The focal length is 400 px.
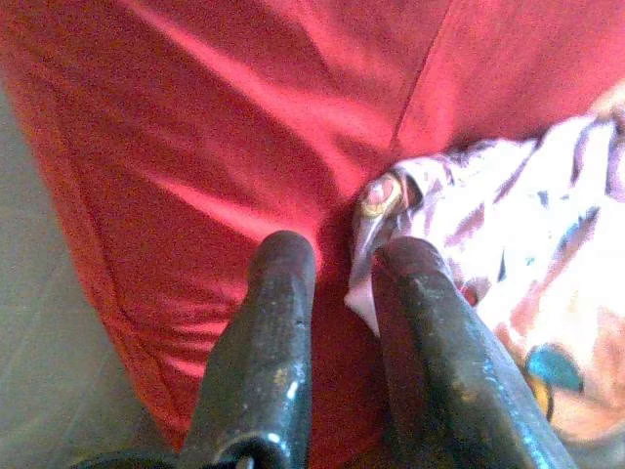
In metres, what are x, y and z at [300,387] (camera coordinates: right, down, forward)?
(-0.002, 0.022, 0.057)

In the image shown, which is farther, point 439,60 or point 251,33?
point 439,60

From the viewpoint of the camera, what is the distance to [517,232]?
43.2cm

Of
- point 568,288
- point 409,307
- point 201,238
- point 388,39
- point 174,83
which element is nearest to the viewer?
point 409,307

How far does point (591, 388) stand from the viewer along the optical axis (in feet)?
1.102

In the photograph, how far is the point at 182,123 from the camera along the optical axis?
0.231 m

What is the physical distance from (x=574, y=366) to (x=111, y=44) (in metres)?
0.425

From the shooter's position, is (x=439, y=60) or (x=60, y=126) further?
(x=439, y=60)

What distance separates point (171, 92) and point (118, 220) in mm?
107

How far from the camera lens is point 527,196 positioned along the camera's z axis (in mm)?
457

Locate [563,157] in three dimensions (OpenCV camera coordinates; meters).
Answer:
(0.350, -0.109, 0.539)

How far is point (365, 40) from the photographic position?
260 mm

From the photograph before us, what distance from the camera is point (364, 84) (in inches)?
11.45

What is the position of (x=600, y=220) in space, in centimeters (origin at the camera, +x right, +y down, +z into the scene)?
(34.8, -1.9, 46.7)

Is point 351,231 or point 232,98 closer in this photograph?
point 232,98

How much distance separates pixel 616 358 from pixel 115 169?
1.387ft

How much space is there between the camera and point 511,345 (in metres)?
0.376

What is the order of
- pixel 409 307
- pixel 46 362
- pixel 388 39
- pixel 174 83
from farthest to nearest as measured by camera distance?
pixel 46 362
pixel 388 39
pixel 174 83
pixel 409 307

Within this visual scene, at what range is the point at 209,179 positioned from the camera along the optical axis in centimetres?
27.0

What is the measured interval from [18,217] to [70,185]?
19.2 centimetres

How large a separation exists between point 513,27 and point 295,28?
24.6 centimetres

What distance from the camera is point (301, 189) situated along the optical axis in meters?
0.336

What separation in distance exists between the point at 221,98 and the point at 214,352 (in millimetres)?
196
